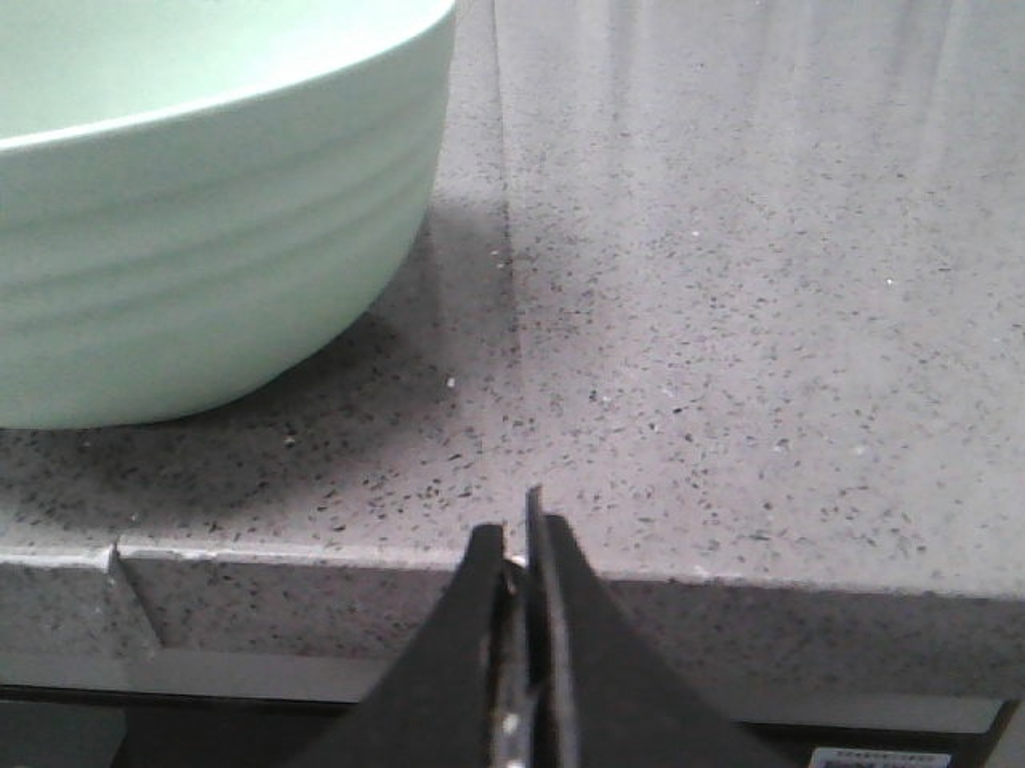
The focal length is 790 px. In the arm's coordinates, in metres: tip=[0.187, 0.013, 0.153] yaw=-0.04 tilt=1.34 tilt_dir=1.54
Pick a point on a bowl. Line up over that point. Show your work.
Bowl: pixel (218, 164)
Going straight down, the gripper lands at: (546, 757)
Gap right in the image ≈ -0.051 m
Gap up in the image ≈ 0.061 m
Image right, in the arm's axes = (cos(yaw), sin(yaw)) = (cos(-0.04), sin(-0.04)) = (0.999, -0.040)
Image up, in the arm's axes = (-sin(yaw), cos(yaw)) = (0.040, 0.999)
Move = gap right · image right + gap up · image up = -0.051 · (0.999, -0.040) + 0.061 · (0.040, 0.999) = (-0.049, 0.063) m
Target = tip + move = (0.187, 0.013) + (-0.049, 0.063) = (0.138, 0.076) m
Distance to move = √((-0.049)² + 0.063²) = 0.080 m
Lined up to begin with (within 0.02 m)? 0.080 ≥ 0.02, so no
